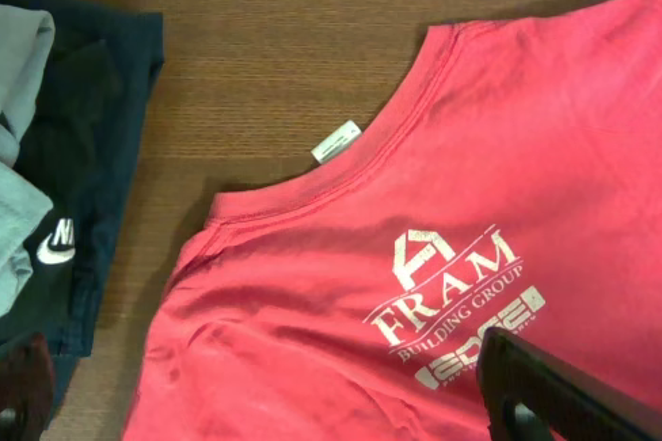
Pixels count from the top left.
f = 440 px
Would turning the camera right reduce the error in centring the logo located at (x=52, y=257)? no
Is a leftward move in the image the correct choice for getting from the small white tag located at (x=343, y=136) to the logo? yes
Treated as a south-up map, would the logo lie to the south of the small white tag located at (x=343, y=136)? no
Which word, left or right, makes 'the small white tag located at (x=343, y=136) is not to the ___ of the gripper' true from the camera's view? left
